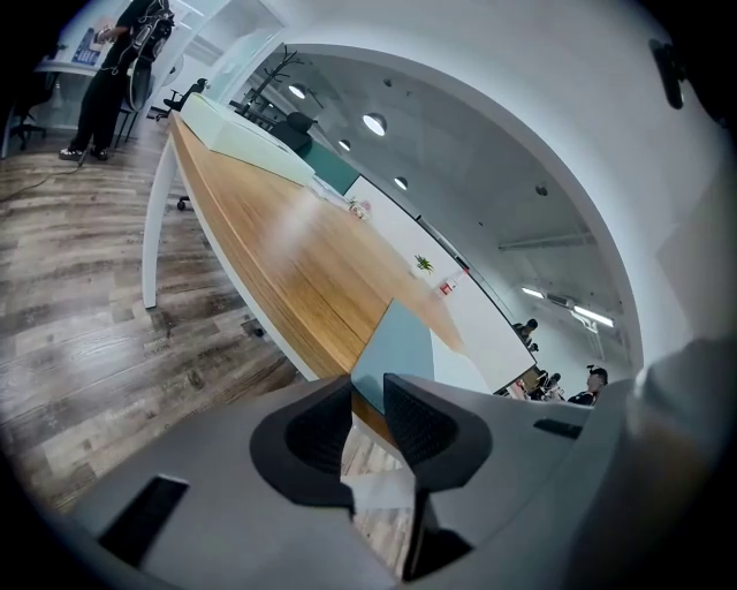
What's the distance from my viewpoint to the spot at <282, 150>?
roughly 0.296 m
What's the distance from my viewpoint to the spot at <472, 159>?
roughly 2.852 m
What's the distance from my viewpoint to the spot at <355, 287>?
roughly 0.202 m
What's the distance from my viewpoint to the spot at <290, 140>?
roughly 1.068 m
What's the distance from my viewpoint to the spot at <442, 294>?
roughly 0.958 m
What's the distance from my viewpoint to the spot at <435, 252>?
roughly 0.966 m
What distance is the spot at <260, 244> from the camera at?
roughly 0.127 m
The spot at <442, 294> to the spot at <282, 150>, how far?
roughly 0.967 m
